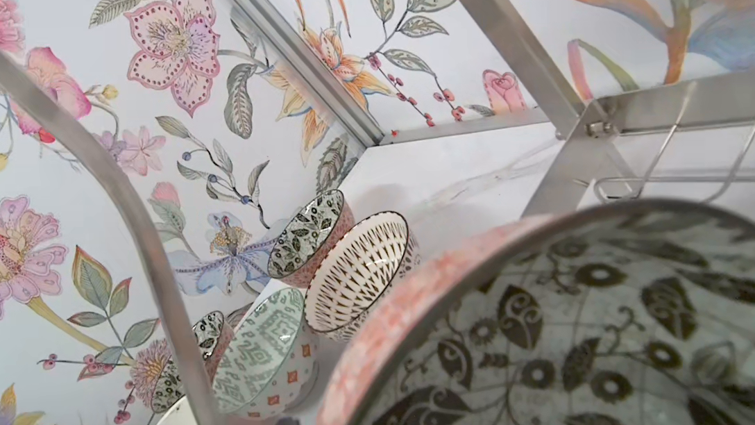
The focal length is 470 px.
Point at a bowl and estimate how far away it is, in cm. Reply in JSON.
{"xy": [371, 258], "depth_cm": 42.9}
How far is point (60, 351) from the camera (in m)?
0.610
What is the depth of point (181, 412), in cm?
46.0
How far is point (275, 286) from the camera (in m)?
0.640
